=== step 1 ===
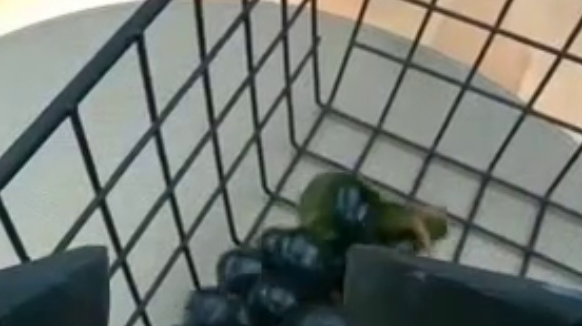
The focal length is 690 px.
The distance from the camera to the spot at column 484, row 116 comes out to 37.3cm.
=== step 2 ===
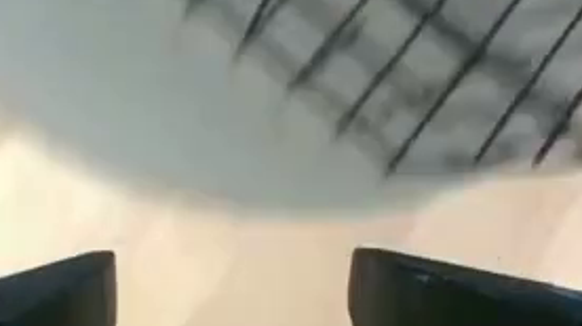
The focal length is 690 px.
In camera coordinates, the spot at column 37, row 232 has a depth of 23.6cm.
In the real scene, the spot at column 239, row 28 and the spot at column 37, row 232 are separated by 11.5cm, point to point.
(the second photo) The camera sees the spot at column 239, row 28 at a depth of 28.0cm.
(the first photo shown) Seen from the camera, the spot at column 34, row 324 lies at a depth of 6.8cm.
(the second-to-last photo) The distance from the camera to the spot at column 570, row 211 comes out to 34.0cm.
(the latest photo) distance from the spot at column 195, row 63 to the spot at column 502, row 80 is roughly 13.5cm
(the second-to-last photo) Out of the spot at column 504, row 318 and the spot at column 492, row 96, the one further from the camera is the spot at column 492, row 96.
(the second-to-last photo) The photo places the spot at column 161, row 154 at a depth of 24.0cm.
